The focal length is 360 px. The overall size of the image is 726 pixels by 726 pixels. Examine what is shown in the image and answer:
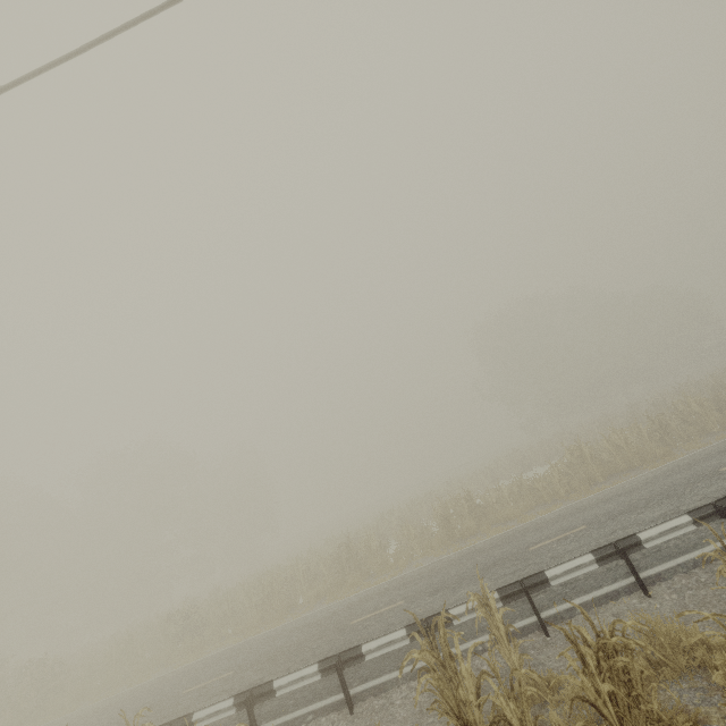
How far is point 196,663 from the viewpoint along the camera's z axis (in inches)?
571

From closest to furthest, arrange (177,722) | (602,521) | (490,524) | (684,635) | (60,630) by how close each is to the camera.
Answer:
1. (684,635)
2. (177,722)
3. (602,521)
4. (490,524)
5. (60,630)

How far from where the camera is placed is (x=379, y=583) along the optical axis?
49.2ft

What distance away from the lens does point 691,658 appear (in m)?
4.90

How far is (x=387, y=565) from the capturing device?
54.6ft

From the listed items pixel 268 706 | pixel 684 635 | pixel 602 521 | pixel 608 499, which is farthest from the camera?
pixel 608 499

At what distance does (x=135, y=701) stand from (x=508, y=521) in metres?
15.6

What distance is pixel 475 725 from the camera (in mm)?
4051

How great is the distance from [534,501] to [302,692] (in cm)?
1328

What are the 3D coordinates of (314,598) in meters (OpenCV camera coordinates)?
(-2.22, 10.84, 16.72)

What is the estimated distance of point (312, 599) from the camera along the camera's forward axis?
658 inches

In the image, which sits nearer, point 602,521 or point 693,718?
point 693,718

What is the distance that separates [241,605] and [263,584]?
1.79m

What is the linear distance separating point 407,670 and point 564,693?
337cm

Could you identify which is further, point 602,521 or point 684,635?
point 602,521

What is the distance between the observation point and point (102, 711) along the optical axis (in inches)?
521

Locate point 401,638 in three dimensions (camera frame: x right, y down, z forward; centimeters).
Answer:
(78, 562, 741)

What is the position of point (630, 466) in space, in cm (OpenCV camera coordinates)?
(1179, 458, 1602)

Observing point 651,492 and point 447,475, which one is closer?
point 651,492
